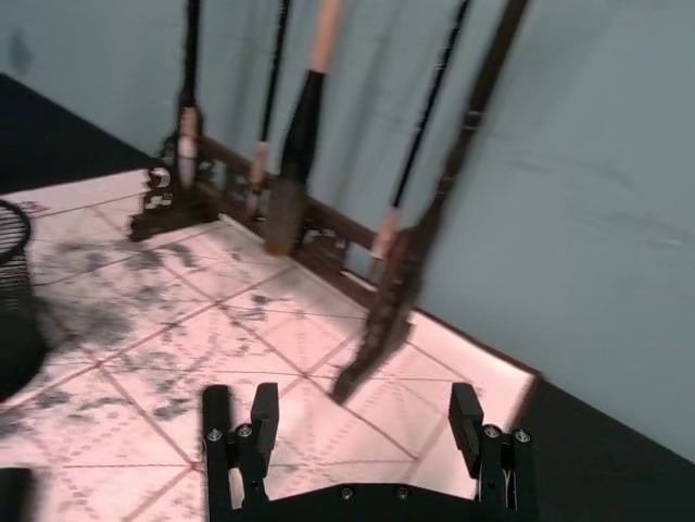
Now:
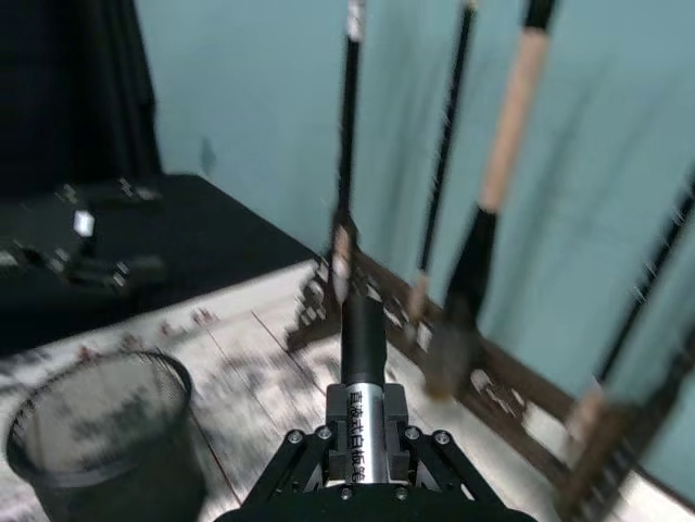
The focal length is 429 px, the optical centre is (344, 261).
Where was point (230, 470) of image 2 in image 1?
[73, 329]
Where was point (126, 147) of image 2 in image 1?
out of view
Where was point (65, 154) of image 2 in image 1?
out of view
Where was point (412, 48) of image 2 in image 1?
out of view
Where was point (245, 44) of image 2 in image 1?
out of view
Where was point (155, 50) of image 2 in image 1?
out of view
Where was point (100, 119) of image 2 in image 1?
out of view
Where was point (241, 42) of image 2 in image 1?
out of view
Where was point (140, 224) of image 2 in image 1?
out of view
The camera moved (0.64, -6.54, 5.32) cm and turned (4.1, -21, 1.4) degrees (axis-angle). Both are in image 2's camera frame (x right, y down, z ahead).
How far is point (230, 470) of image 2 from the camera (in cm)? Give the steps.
Match in image 1: (73, 329)
Lens distortion: small
Without the rotation = (73, 329) rotated by (-4.1, 21, -1.4) degrees = (258, 353)
Shift in y = 353 − 470 = -117 px
Pixels from centre = 353 − 261 = 92 px
Depth = (focal length × move down − pixels from centre × move ahead) / shift = (429 × (-6.54) − 92 × 5.32) / (-117) = (-2805.66 − 489.44) / (-117) = -3295.1 / (-117) = 28.2 cm
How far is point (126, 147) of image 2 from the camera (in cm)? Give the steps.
Match in image 1: out of view, so can't triangulate
Depth by eye ≈ 92.4 cm
